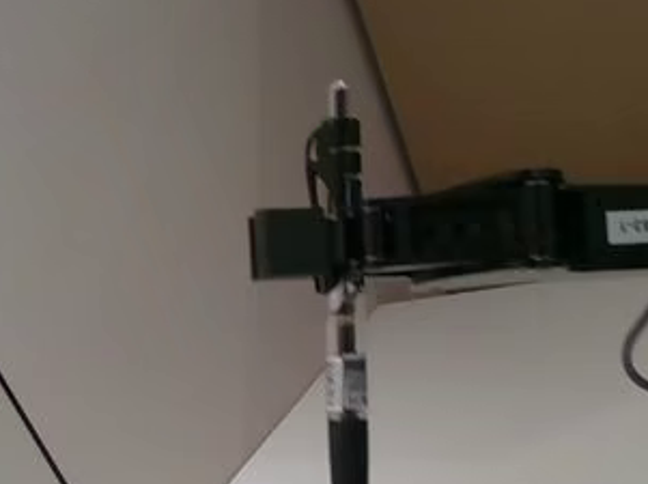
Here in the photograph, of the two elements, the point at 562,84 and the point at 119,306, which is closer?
the point at 119,306

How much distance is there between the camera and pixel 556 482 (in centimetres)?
53.1

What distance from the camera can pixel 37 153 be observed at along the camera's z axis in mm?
580

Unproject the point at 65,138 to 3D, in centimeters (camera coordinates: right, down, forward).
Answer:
(-17.6, -7.0, 60.1)

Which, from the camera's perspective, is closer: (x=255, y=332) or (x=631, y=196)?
(x=631, y=196)

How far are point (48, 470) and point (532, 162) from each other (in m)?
0.573

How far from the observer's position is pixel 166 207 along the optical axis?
0.672 m

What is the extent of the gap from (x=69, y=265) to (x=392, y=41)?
46.2 cm

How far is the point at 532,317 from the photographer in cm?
77.7

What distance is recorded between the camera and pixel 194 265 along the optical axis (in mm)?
688

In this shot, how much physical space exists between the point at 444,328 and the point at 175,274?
0.926 feet

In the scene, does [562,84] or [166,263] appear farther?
[562,84]

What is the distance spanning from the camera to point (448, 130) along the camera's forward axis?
0.921 metres

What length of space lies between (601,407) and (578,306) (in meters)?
0.188

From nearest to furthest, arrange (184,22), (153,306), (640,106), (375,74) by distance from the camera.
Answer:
1. (153,306)
2. (184,22)
3. (640,106)
4. (375,74)

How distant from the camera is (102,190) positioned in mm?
622

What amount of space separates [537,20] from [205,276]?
40.6cm

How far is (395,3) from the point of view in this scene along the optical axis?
887 millimetres

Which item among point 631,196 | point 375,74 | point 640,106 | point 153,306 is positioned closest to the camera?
point 631,196

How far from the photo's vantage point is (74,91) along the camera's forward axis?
61.2 cm

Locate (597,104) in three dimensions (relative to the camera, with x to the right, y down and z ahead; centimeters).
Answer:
(26.9, -13.5, 83.0)

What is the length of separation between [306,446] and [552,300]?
0.918ft

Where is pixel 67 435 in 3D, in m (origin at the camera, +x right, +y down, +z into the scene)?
(-0.169, 0.129, 0.565)
